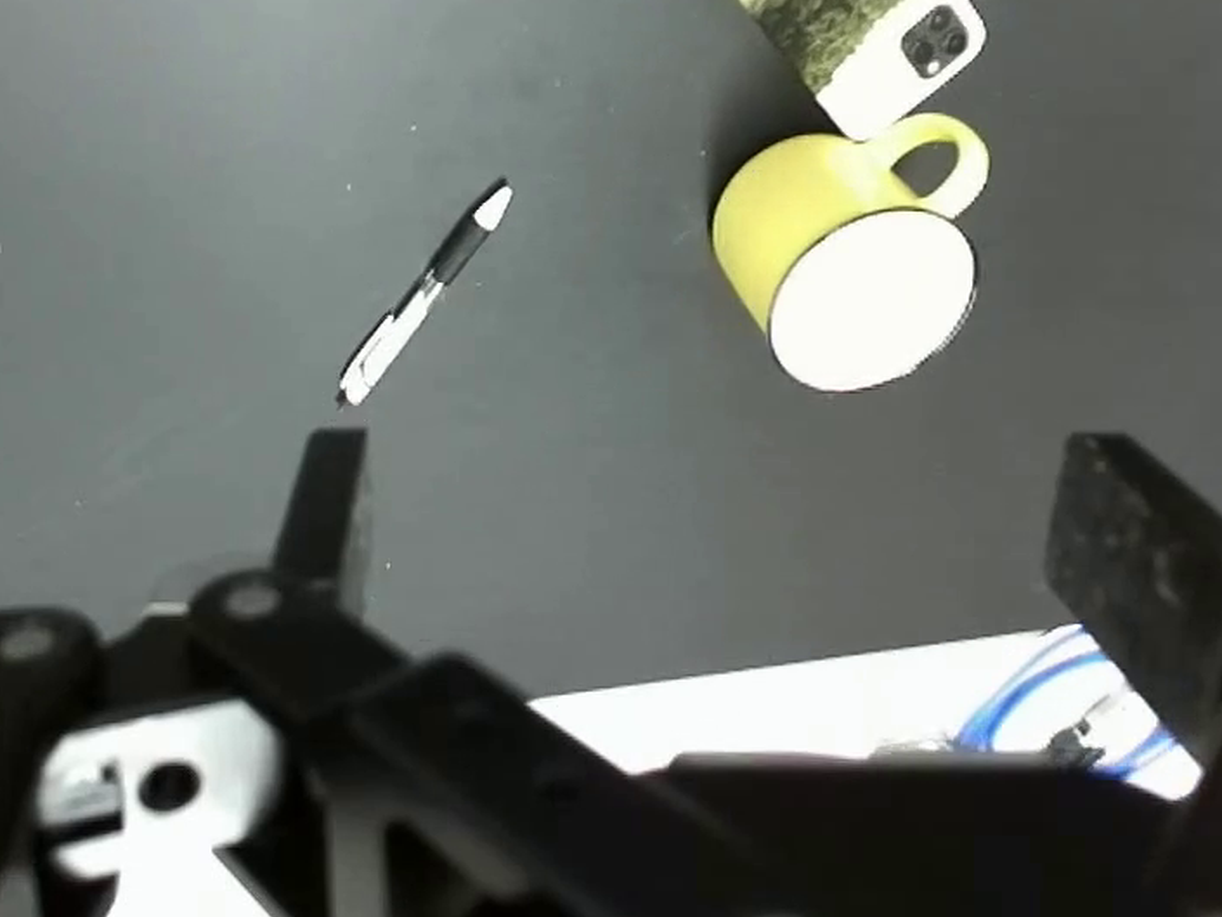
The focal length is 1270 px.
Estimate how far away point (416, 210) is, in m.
0.573
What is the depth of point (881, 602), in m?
0.813
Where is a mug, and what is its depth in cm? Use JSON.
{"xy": [841, 247], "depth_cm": 52.7}
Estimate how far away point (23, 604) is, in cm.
65.6
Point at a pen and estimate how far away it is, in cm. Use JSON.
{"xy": [363, 371], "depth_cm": 61.4}
